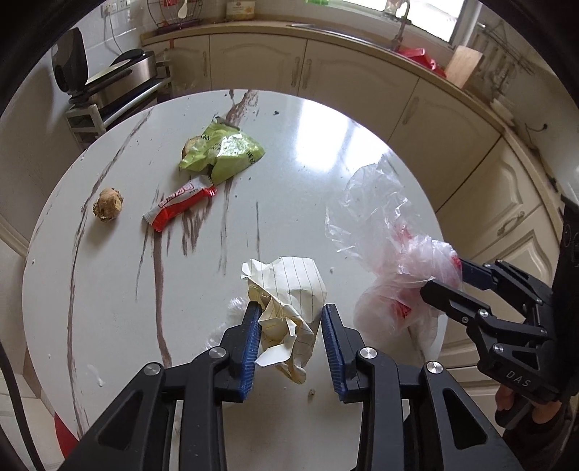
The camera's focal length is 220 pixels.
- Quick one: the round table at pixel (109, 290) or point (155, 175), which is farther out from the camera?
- Point (155, 175) lies farther out.
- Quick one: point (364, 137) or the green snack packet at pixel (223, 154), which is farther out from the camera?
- Point (364, 137) lies farther out.
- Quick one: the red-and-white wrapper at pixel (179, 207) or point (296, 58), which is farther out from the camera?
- Point (296, 58) lies farther out.
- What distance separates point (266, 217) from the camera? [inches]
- 8.8 inches.
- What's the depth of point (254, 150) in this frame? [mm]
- 250 millimeters or so.
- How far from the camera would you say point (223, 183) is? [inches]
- Close to 9.4 inches.
